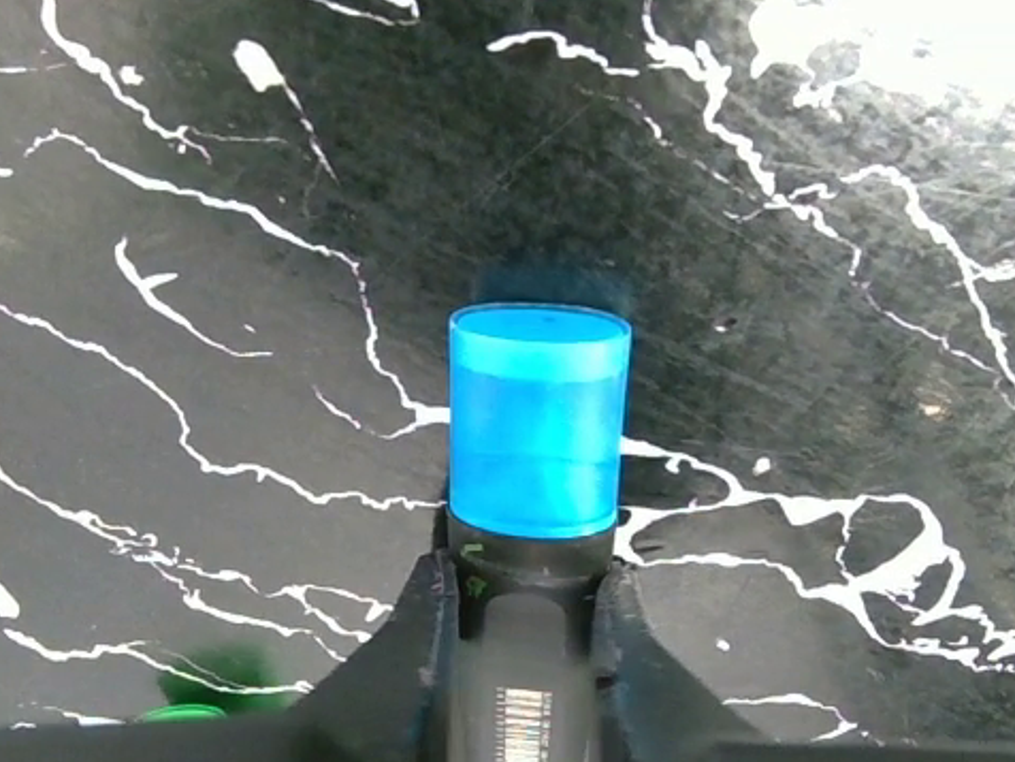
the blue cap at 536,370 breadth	2.6 cm
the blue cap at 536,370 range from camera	11.5 cm
